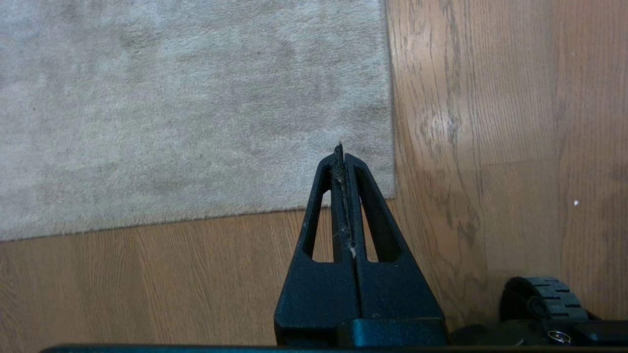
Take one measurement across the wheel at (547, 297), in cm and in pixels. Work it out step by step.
Real span ≈ 11.8 cm
Opposite edges: (501, 299), (576, 297)
Span in pixels = √((576 − 501)² + (299 − 297)²) = 75 px
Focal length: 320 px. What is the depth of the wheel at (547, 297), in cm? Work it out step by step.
Depth = focal length × real span / span in pixels = 320 × 11.8 / 75 = 50.3 cm
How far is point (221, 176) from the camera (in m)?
0.564
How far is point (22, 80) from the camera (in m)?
0.565
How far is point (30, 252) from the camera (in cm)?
62.0
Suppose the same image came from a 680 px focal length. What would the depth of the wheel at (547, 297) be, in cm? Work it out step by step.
Depth = focal length × real span / span in pixels = 680 × 11.8 / 75 = 107.0 cm
